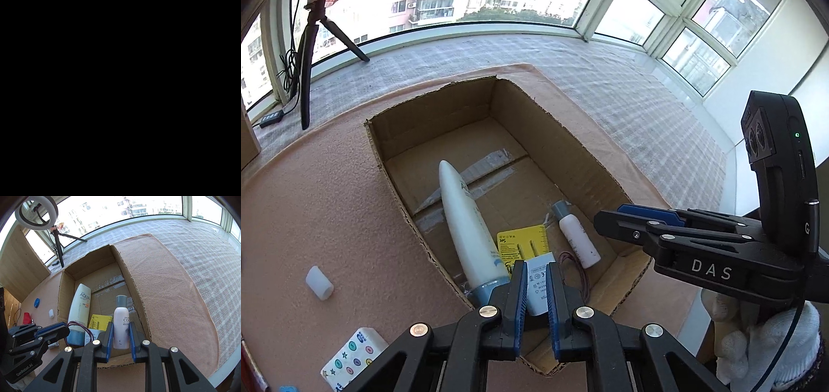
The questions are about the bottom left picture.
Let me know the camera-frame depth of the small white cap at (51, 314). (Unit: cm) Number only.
25.2
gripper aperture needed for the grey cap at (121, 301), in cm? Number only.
1.4
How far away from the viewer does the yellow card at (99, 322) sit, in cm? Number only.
19.4
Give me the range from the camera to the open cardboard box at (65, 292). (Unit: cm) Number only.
21.6
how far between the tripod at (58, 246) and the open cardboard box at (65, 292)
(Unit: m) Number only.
0.285
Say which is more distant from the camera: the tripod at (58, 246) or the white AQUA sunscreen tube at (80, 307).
tripod
